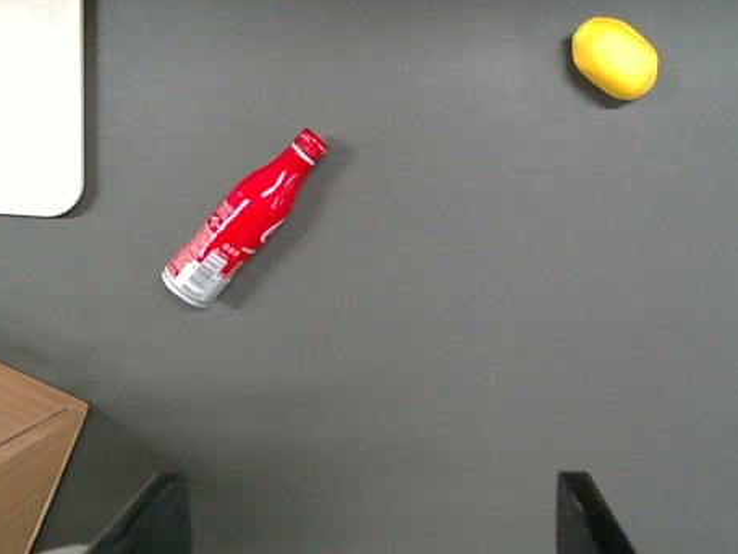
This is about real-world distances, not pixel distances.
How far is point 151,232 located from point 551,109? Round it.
15 in.
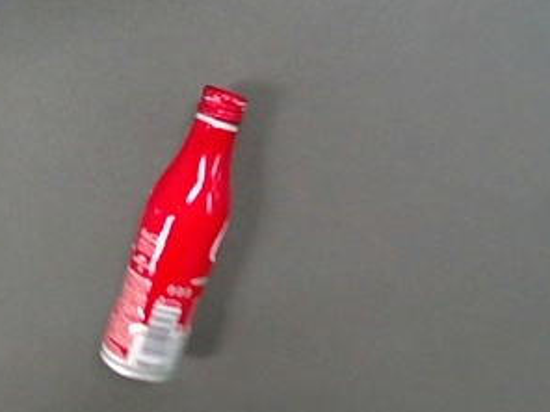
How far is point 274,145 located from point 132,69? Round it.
4 in.
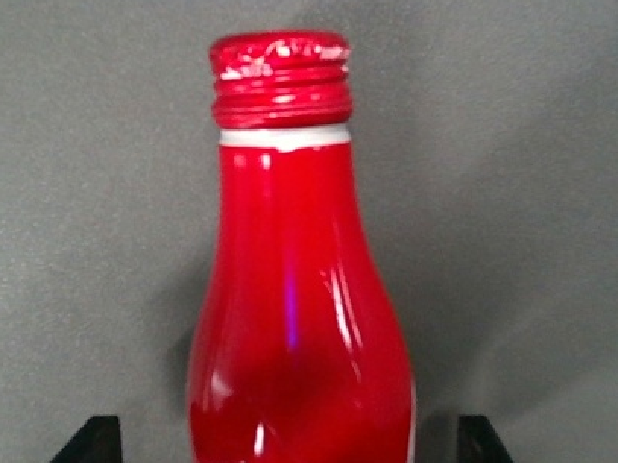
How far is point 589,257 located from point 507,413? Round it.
2 in.
